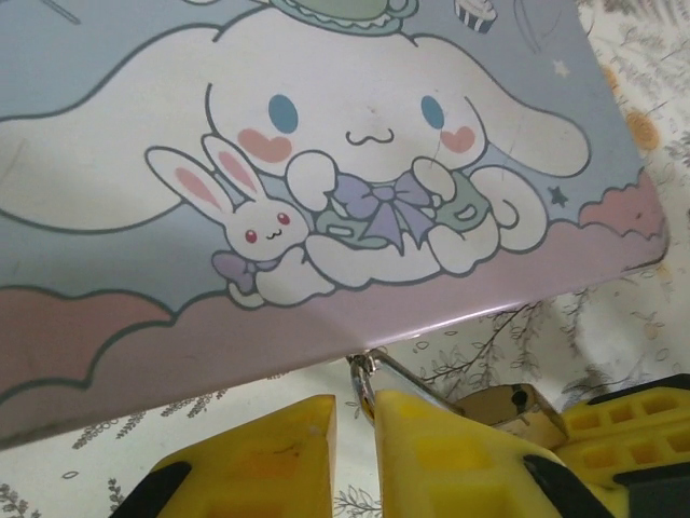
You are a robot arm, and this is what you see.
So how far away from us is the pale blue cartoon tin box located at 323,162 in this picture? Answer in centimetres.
Close to 8.1 cm.
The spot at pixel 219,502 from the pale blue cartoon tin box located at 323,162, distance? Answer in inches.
Roughly 2.3 in.
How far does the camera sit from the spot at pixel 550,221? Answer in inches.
Around 3.8 in.
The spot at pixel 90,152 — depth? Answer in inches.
Maybe 2.6 in.
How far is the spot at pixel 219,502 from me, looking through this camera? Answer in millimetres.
About 60 mm.
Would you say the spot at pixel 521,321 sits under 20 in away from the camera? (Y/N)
Y
